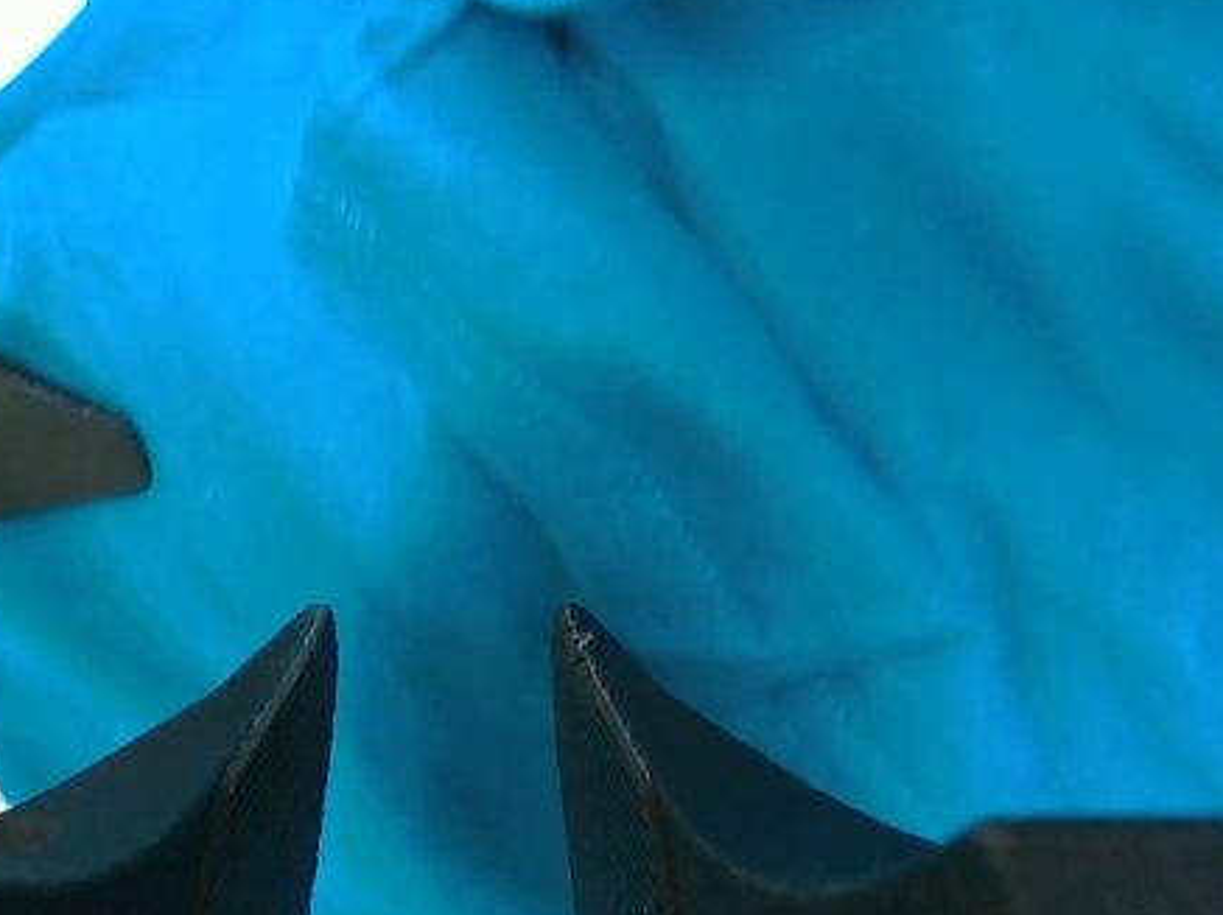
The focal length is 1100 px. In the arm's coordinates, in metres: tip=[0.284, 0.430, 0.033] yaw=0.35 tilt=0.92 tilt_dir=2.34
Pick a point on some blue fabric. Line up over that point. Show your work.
Blue fabric: pixel (776, 236)
Where the gripper would land: (475, 618)
Gap right in the picture ≈ 0.041 m
Gap up in the picture ≈ 0.052 m
Picture right, in the arm's axes = (cos(yaw), sin(yaw)) = (cos(0.35), sin(0.35)) = (0.939, 0.343)
Picture up, in the arm's axes = (-sin(yaw), cos(yaw)) = (-0.343, 0.939)
Move = gap right × picture right + gap up × picture up = 0.041 × (0.939, 0.343) + 0.052 × (-0.343, 0.939) = (0.021, 0.063) m
Target = tip + move = (0.284, 0.430) + (0.021, 0.063) = (0.305, 0.493) m
Distance to move = √(0.021² + 0.063²) = 0.066 m
Lined up before moving (within 0.02 m)? 0.066 ≥ 0.02, so no
